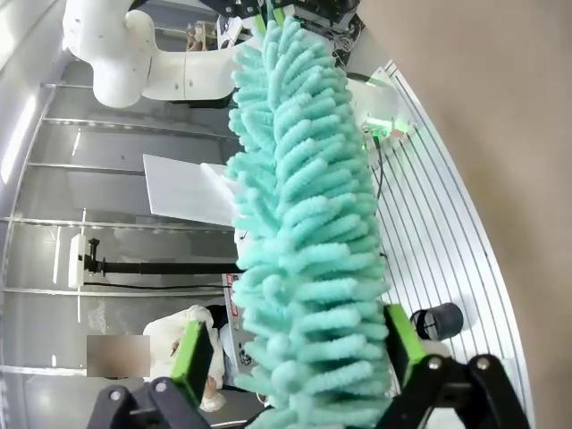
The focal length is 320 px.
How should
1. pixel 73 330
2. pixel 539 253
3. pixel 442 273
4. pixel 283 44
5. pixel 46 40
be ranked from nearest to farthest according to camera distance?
1. pixel 283 44
2. pixel 539 253
3. pixel 442 273
4. pixel 73 330
5. pixel 46 40

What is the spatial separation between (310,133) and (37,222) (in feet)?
9.69

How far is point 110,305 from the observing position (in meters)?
2.19

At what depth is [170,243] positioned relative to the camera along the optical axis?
9.013 feet

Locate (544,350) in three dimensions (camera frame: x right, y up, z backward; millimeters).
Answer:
(368, -185, -324)

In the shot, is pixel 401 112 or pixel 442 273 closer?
pixel 442 273

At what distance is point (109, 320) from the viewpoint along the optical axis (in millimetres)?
2139

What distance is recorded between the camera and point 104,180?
8.862ft

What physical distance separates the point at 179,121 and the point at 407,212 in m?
3.20

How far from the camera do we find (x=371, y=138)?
2.704 feet

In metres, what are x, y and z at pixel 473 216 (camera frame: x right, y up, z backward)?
(0.392, 0.009, -0.598)

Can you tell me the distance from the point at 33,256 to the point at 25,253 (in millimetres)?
82

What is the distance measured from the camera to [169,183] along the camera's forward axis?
2.739ft

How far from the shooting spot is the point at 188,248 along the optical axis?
9.200ft

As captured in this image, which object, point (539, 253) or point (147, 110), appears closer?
point (539, 253)

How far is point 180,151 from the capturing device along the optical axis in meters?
3.24

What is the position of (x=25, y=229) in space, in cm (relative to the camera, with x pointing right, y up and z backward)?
(-222.9, -6.9, -210.4)

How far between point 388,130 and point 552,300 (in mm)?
594

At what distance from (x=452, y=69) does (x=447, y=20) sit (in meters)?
0.11

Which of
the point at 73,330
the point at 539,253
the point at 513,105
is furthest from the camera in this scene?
the point at 73,330

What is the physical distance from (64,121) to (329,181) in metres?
3.57

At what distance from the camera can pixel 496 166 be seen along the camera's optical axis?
16.77 inches

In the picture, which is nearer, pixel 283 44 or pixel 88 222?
pixel 283 44
